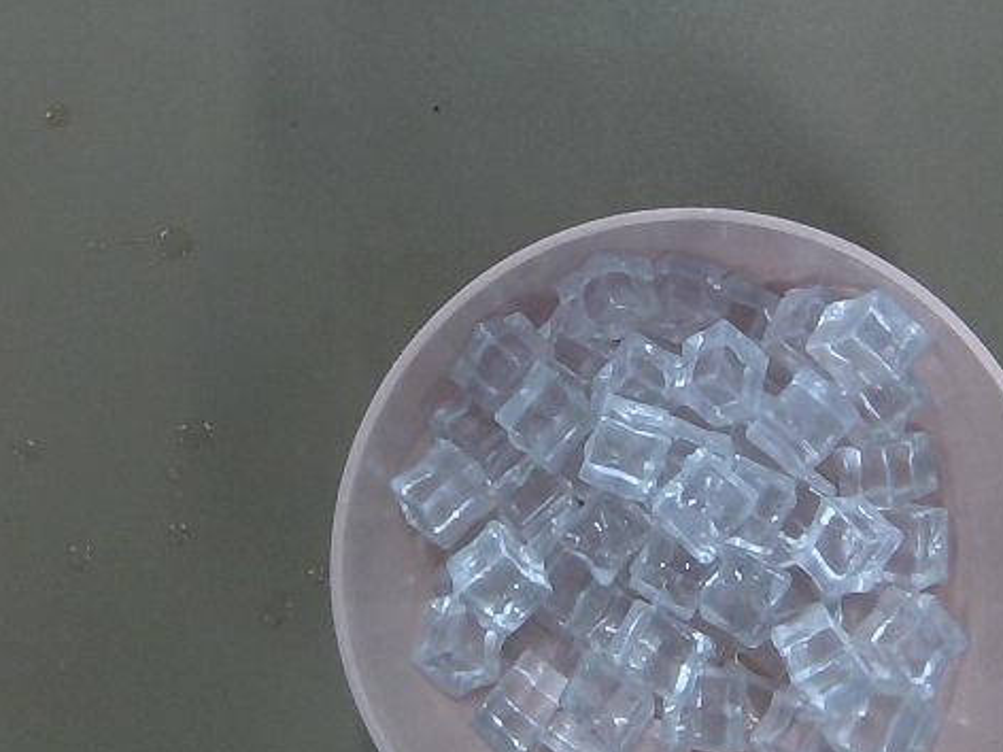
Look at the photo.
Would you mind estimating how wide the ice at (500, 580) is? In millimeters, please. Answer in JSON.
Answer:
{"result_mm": 25}
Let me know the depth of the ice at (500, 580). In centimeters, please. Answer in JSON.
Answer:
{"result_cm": 30}
